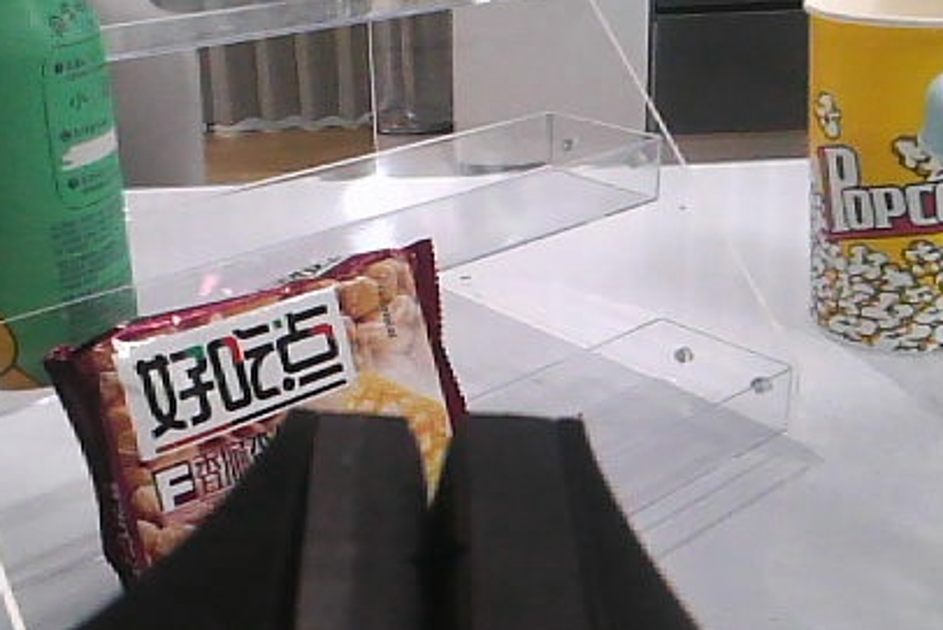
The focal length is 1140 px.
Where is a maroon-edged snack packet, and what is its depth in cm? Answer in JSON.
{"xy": [180, 398], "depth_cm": 35.0}
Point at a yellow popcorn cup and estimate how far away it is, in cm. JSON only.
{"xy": [895, 217], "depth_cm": 56.6}
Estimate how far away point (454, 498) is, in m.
0.10
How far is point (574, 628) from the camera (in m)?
0.08
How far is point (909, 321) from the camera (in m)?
0.58
